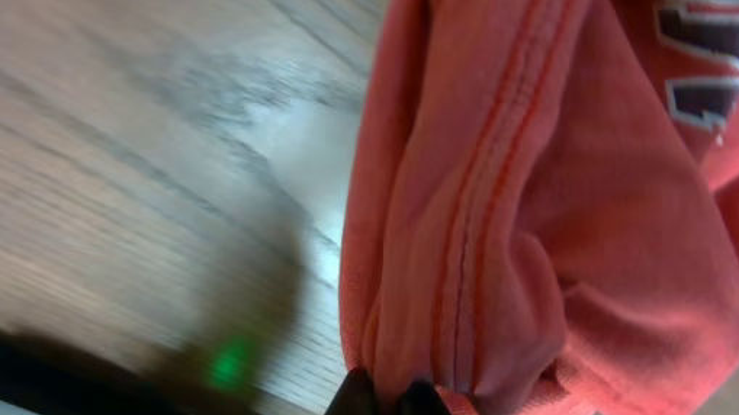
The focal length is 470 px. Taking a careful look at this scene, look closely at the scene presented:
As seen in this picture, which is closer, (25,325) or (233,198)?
(233,198)

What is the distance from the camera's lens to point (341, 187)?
0.182 m

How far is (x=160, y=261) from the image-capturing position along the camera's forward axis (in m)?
0.206

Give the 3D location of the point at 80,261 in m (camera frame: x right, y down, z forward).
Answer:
(-0.127, 0.024, 0.210)

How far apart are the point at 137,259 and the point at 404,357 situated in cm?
16.1

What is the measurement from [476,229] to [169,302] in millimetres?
172

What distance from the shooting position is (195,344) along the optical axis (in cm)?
22.8

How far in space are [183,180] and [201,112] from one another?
3.0 cm

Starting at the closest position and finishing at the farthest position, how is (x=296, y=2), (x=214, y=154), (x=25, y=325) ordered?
(x=296, y=2) → (x=214, y=154) → (x=25, y=325)

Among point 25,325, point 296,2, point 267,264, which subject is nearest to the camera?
point 296,2

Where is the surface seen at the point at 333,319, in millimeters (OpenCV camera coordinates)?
(-16, 51, 213)

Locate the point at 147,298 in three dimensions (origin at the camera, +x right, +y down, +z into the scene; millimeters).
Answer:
(-101, 42, 217)

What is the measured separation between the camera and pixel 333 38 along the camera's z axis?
0.156 meters

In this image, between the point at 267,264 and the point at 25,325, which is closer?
the point at 267,264

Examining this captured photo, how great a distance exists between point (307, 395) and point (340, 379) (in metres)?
0.022

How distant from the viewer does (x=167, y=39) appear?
0.529ft

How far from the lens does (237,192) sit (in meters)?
0.186

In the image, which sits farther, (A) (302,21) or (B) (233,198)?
(B) (233,198)

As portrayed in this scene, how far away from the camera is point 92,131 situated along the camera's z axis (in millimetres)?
180

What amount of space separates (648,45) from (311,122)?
11.0cm

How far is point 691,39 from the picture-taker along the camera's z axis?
5.34 inches

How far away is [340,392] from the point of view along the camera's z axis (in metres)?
0.079

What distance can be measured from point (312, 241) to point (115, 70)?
9.3 centimetres
